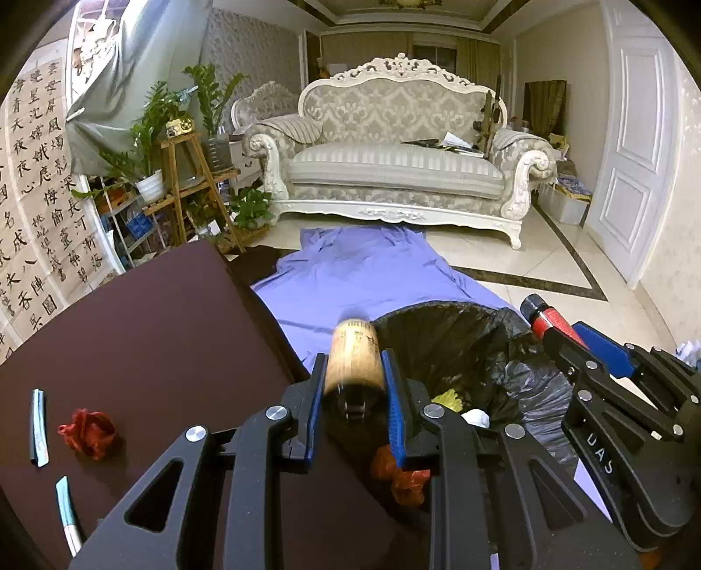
* **the point at x=471, y=258 camera depth (cm):** 135
* **depth at the point at x=301, y=146 (cm):** 148
* **the point at x=417, y=205/the point at x=240, y=100 farther from lens:** point at x=240, y=100
* **estimated 3D distance, the point at x=453, y=124 to the point at x=417, y=205 (cm):** 80
* **distance from the point at x=471, y=258 to the point at x=508, y=148 (cm):** 69
* **point-to-point distance the point at x=240, y=100–the point at x=443, y=295 (cm):** 301
* **the point at x=508, y=148 z distance from camera (cm):** 116
